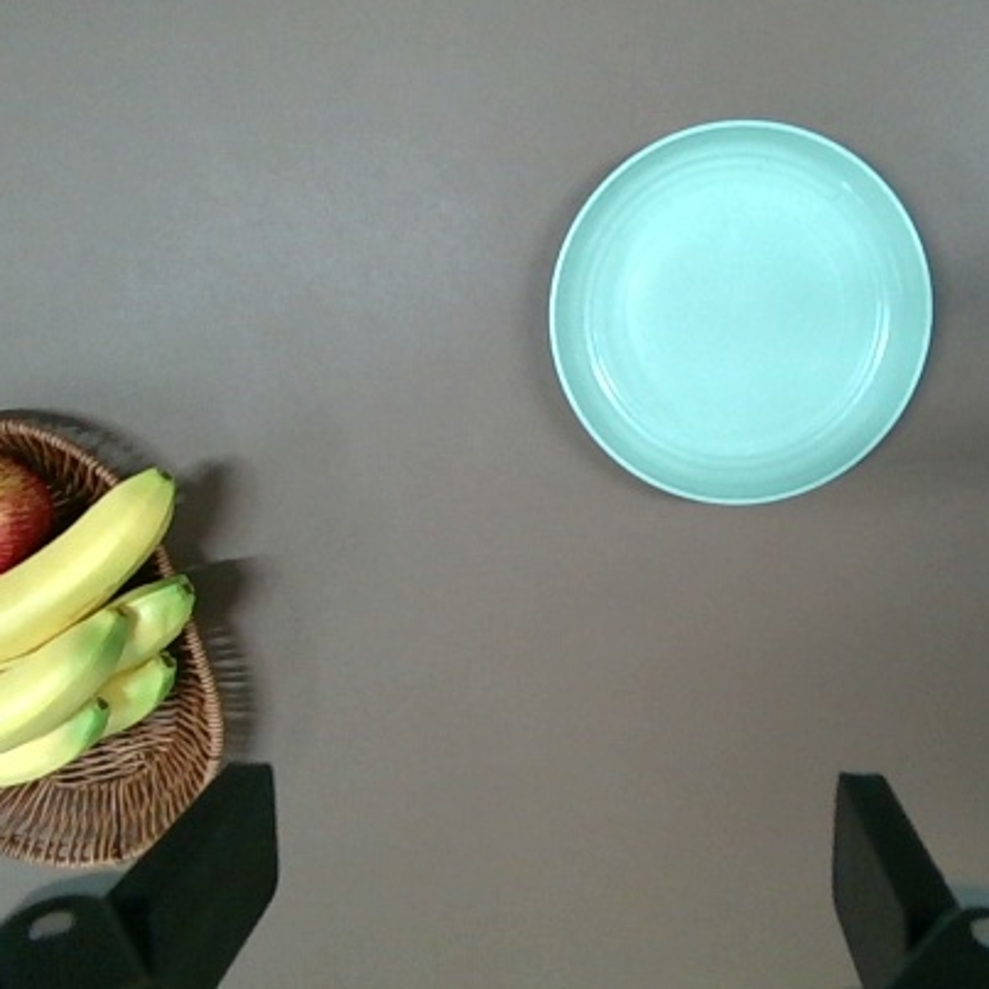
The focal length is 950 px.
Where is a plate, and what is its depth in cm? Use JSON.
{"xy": [742, 310], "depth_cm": 51.3}
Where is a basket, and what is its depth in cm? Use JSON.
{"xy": [92, 791], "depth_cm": 58.4}
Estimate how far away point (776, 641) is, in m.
0.560
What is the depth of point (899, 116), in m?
0.497
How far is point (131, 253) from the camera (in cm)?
52.5
